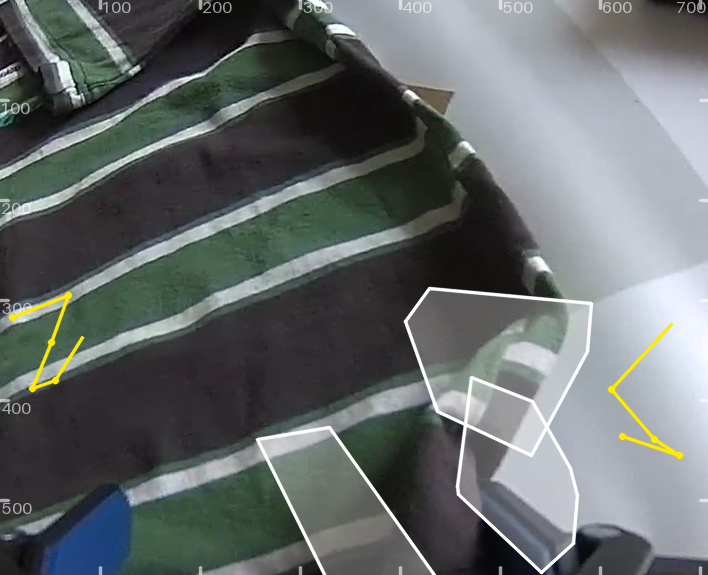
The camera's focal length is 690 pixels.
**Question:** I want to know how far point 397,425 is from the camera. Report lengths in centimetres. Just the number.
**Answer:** 17.6

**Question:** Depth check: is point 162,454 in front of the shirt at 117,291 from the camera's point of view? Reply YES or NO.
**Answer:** YES.

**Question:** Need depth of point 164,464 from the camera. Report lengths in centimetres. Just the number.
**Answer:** 18.8

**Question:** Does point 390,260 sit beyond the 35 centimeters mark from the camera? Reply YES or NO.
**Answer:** NO.

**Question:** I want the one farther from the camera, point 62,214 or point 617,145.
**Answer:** point 62,214

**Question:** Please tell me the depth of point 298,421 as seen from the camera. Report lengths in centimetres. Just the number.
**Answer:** 18.5

